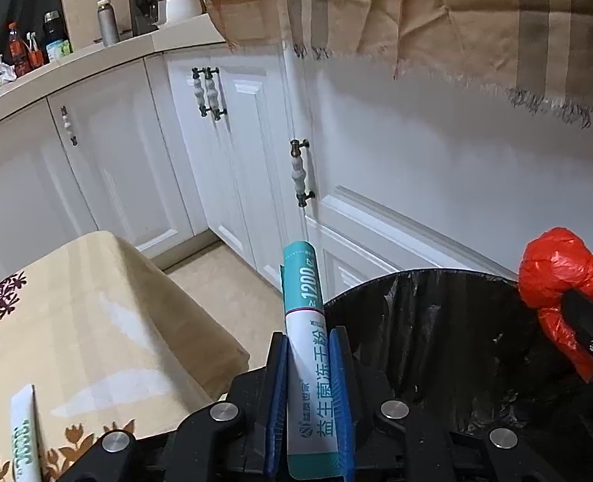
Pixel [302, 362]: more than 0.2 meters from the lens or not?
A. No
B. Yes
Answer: A
